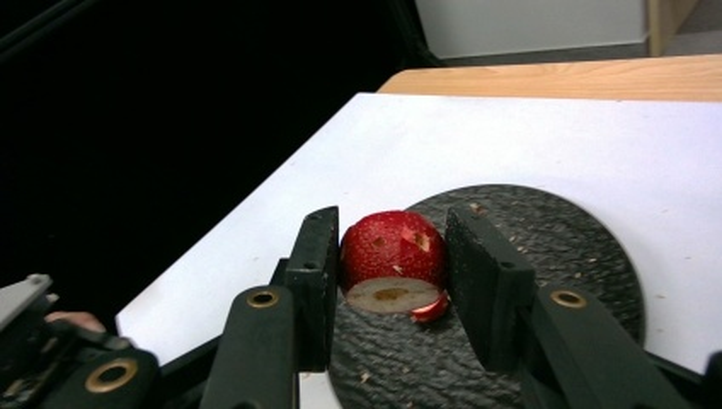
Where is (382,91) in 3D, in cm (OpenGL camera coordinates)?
(3.7, 19.2, -63.0)

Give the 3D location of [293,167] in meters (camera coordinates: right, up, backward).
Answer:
(-0.101, 0.055, -0.565)

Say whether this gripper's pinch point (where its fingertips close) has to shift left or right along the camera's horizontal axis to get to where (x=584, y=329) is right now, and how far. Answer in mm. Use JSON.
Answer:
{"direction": "right", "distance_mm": 26}

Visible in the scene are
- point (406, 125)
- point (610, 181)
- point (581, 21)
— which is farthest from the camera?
point (581, 21)

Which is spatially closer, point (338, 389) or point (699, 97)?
point (338, 389)

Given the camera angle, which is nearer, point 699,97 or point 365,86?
point 699,97

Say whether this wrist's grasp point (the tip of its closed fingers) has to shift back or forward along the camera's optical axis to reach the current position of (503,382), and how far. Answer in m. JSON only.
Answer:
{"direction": "forward", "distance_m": 0.098}

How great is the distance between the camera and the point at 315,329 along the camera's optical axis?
0.072 m

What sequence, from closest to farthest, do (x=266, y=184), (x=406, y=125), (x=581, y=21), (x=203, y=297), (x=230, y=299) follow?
(x=230, y=299)
(x=203, y=297)
(x=406, y=125)
(x=266, y=184)
(x=581, y=21)

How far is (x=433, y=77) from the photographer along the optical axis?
1.866ft

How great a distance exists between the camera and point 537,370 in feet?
0.204

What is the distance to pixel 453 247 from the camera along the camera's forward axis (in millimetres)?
91

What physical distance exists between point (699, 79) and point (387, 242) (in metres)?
0.375

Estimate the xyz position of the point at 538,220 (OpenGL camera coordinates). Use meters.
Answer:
(0.128, -0.012, -0.265)

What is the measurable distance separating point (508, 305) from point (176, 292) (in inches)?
19.79

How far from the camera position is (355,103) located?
0.615 m

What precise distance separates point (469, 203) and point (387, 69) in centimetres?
105.3

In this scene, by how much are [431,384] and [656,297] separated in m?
0.141

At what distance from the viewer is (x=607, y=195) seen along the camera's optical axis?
27.1 cm

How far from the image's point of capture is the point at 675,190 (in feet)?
0.814

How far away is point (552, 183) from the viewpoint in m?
0.304

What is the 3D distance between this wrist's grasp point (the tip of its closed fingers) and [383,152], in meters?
0.361

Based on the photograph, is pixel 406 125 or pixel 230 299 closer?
pixel 230 299

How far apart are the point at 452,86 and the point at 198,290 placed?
435 mm

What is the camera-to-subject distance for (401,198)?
15.29 inches

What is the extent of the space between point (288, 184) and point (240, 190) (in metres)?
0.646

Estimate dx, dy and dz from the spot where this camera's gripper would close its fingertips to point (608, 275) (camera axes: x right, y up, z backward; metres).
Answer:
(0.135, -0.035, -0.101)
